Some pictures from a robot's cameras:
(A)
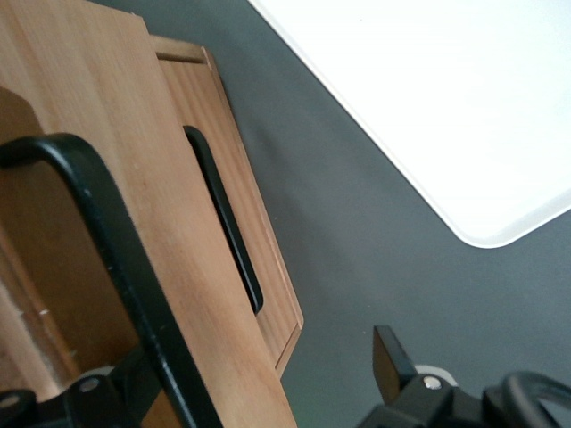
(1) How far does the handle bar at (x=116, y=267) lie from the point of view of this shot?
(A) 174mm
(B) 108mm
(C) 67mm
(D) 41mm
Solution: (B) 108mm
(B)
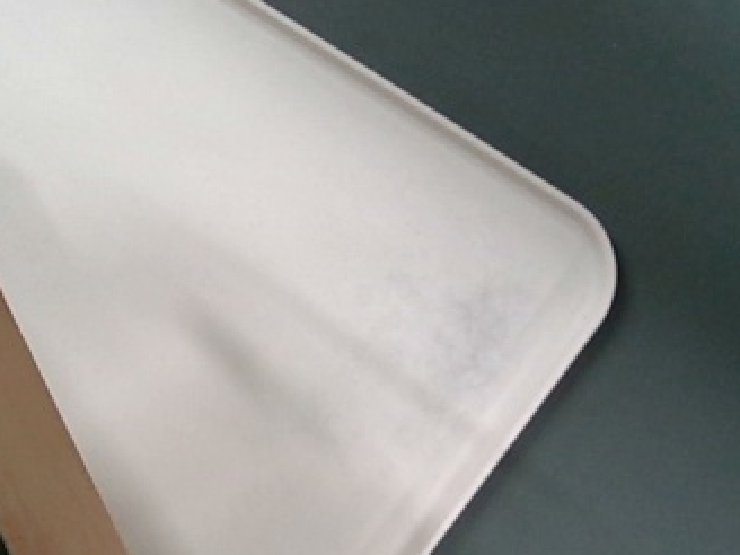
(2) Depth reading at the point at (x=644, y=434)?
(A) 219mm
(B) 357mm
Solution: (B) 357mm
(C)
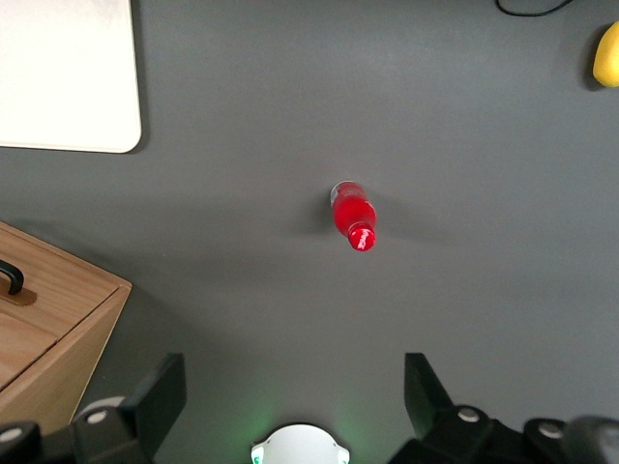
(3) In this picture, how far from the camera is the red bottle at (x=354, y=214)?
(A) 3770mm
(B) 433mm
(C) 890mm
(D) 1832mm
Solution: (B) 433mm
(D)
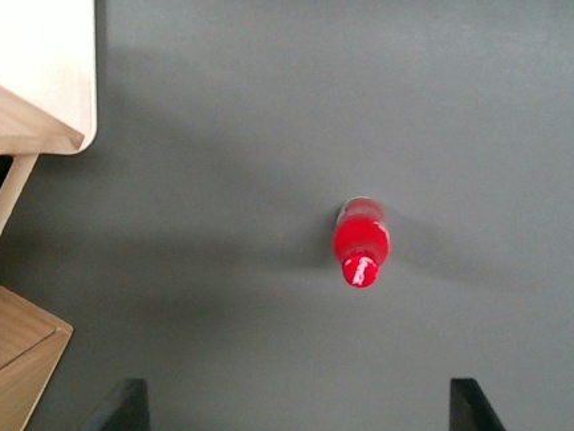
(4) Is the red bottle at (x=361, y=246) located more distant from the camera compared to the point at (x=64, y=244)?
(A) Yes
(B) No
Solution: (B) No
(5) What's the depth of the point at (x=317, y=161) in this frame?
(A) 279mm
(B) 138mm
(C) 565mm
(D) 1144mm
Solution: (C) 565mm
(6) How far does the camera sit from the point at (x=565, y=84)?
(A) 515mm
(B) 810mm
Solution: (A) 515mm
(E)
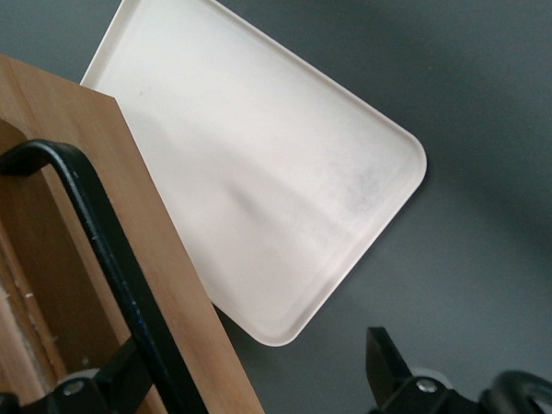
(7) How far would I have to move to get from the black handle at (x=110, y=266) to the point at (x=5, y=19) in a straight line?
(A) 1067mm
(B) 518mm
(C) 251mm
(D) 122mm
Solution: (B) 518mm
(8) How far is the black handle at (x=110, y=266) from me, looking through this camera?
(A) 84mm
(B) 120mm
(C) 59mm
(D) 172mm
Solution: (B) 120mm
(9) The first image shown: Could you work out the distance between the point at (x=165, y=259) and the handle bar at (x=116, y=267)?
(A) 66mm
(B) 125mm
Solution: (A) 66mm
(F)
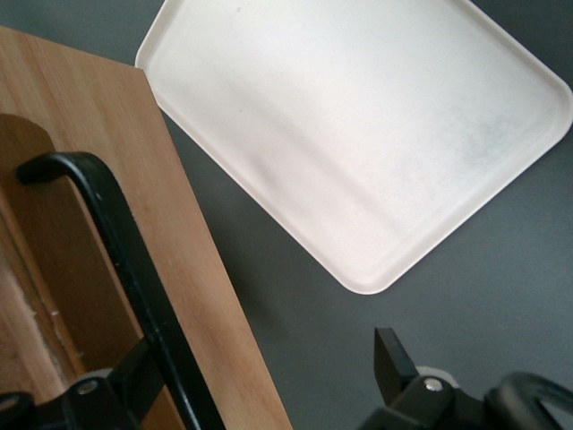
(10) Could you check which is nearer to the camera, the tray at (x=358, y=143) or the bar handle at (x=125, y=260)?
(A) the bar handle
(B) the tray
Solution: (A) the bar handle
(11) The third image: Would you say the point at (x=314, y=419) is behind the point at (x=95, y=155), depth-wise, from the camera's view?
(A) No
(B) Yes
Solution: (B) Yes
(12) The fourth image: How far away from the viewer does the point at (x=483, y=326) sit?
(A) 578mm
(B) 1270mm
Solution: (A) 578mm
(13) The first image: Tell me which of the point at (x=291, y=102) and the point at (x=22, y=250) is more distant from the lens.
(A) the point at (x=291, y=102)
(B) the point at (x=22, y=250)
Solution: (A) the point at (x=291, y=102)
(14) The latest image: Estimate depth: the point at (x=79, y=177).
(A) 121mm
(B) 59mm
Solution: (A) 121mm
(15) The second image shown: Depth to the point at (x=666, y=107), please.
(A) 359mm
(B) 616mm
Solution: (A) 359mm
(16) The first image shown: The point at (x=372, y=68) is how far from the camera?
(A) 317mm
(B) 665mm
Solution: (A) 317mm
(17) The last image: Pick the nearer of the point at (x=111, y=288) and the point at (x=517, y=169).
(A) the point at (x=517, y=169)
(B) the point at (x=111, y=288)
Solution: (B) the point at (x=111, y=288)
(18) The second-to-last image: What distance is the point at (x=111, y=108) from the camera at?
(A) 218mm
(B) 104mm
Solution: (A) 218mm
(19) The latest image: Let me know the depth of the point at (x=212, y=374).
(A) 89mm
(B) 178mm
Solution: (B) 178mm
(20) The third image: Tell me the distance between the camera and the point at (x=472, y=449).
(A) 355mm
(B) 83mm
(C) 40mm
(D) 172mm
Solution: (B) 83mm
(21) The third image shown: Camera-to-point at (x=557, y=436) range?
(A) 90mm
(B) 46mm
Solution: (A) 90mm
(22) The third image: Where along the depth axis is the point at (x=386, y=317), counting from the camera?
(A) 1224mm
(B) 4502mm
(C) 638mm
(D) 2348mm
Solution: (C) 638mm
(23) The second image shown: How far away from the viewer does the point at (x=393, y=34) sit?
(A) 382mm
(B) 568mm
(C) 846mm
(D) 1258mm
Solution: (A) 382mm
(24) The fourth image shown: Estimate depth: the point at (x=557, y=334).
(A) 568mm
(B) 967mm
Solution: (A) 568mm
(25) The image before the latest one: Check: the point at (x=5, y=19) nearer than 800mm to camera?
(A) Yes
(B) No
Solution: (A) Yes
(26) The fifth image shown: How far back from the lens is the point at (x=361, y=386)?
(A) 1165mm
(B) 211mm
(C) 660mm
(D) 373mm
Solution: (D) 373mm
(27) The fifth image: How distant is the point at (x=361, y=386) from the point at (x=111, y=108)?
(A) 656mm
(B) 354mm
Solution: (B) 354mm
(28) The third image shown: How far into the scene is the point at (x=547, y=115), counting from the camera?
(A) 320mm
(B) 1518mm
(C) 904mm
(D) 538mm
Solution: (D) 538mm
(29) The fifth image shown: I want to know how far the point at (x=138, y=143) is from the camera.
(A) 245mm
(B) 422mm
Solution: (B) 422mm
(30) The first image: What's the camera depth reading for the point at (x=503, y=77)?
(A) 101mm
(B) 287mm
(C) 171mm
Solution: (B) 287mm
